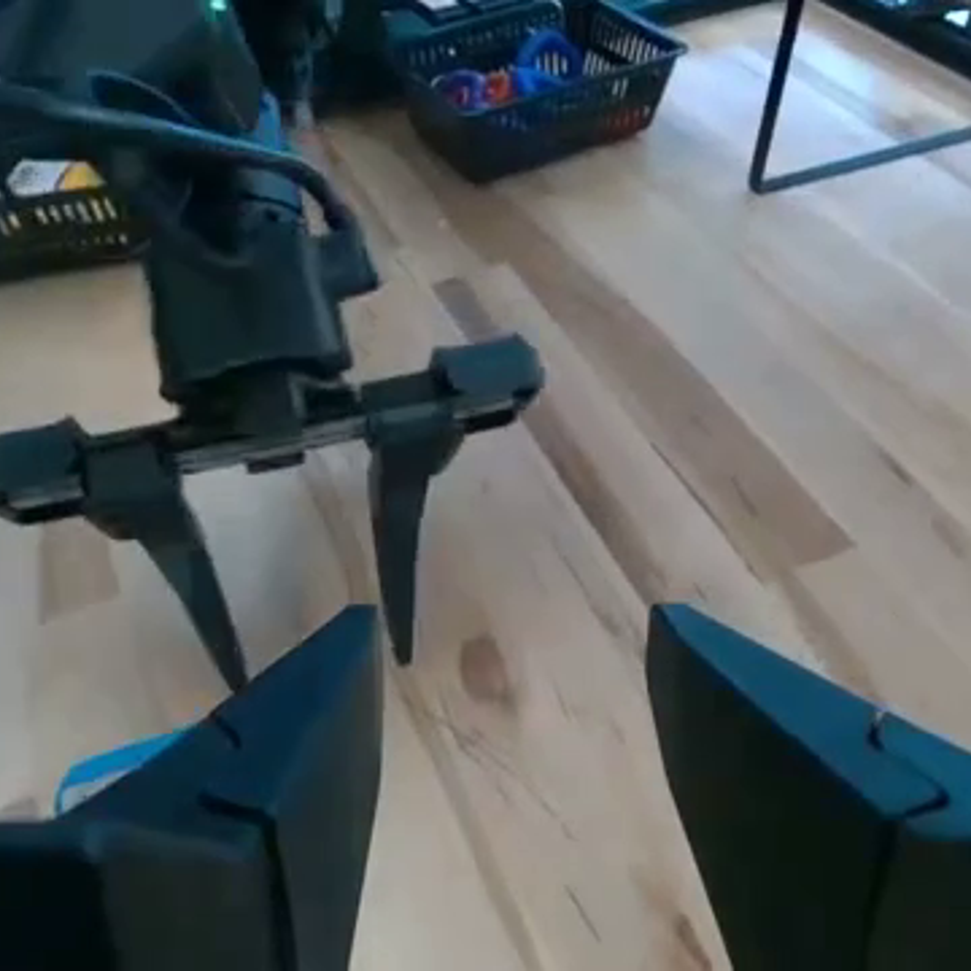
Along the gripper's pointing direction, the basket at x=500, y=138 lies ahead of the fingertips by forty-four centimetres.
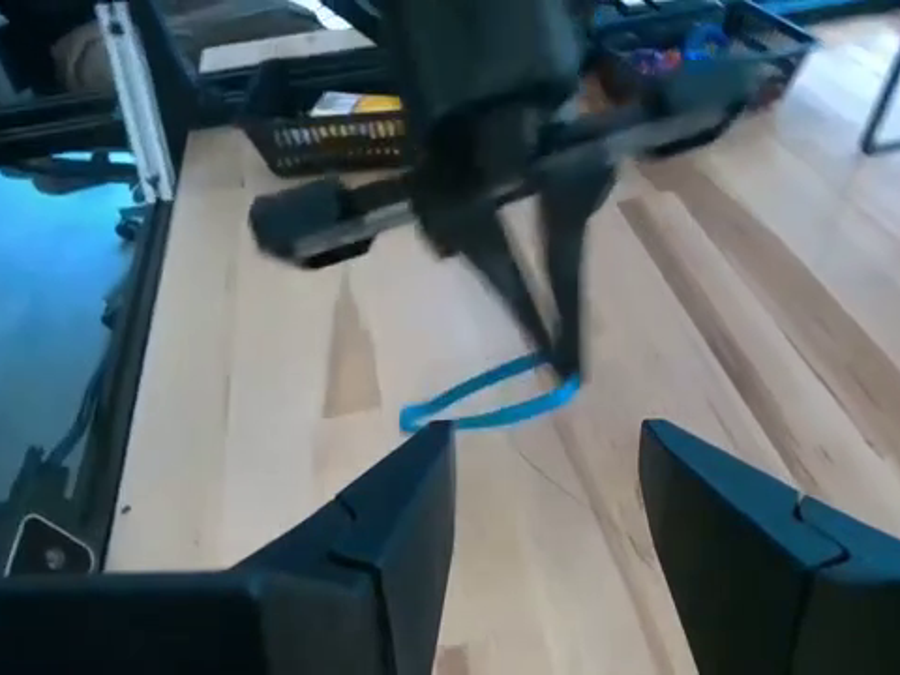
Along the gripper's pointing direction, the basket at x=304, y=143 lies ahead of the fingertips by thirty-eight centimetres.
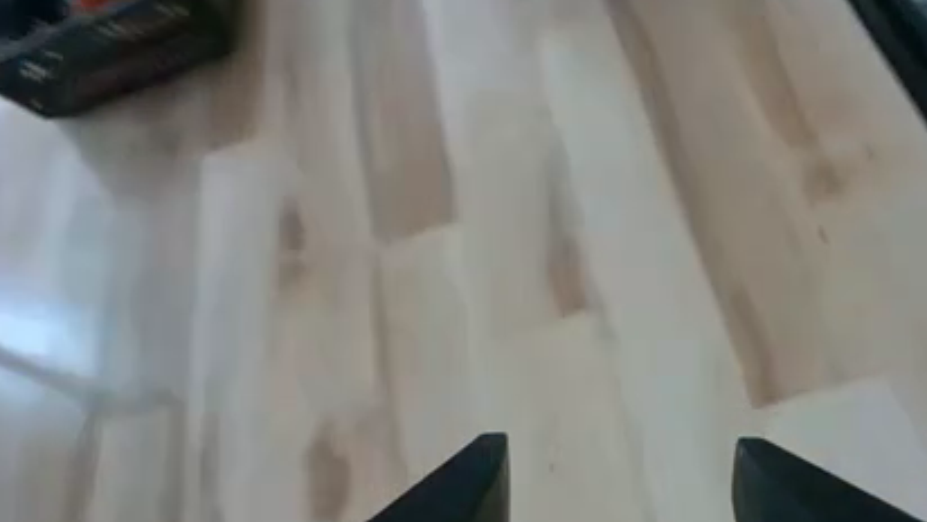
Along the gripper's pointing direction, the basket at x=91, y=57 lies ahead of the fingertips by thirty-three centimetres.
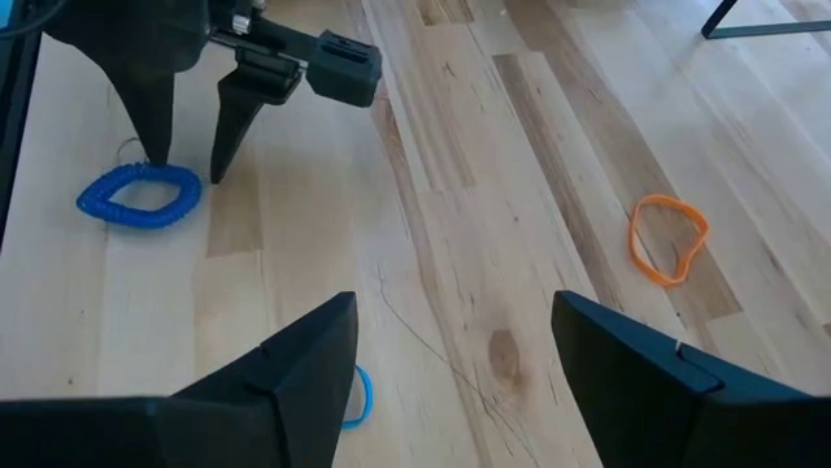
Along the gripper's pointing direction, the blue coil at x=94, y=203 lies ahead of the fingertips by twelve centimetres.
